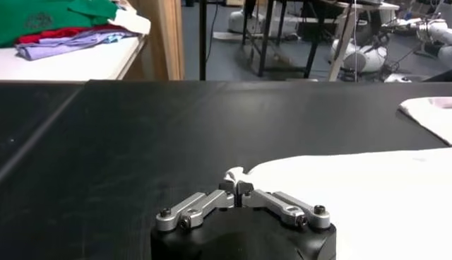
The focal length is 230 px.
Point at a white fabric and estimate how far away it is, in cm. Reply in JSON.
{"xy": [128, 20], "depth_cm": 63.1}
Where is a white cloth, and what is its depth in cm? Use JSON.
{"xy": [429, 110], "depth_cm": 38.9}
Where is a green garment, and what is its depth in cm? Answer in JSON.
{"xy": [29, 16], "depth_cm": 54.3}
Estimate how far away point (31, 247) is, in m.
0.187
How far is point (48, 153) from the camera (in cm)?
27.0
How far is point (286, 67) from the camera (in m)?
2.475
